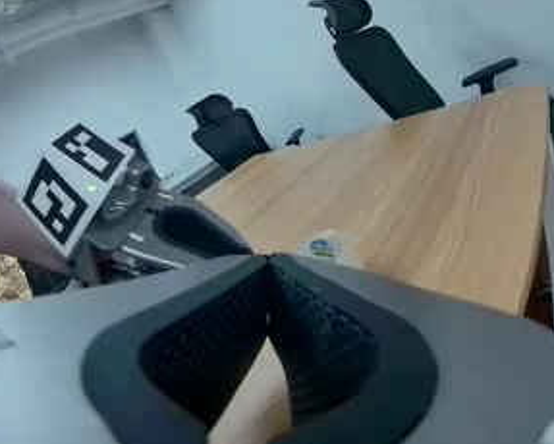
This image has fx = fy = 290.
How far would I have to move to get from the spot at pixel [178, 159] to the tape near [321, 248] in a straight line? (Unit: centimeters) I get 292.3 cm.
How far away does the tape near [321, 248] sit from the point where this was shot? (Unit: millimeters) Its depth is about 361 mm.
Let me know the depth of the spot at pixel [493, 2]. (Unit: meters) It's 0.774 m away.
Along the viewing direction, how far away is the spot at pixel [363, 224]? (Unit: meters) The camera is 0.425 m from the spot at pixel [363, 224].
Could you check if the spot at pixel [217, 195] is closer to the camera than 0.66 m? No.
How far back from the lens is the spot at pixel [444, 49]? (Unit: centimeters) It's about 104.3 cm away.
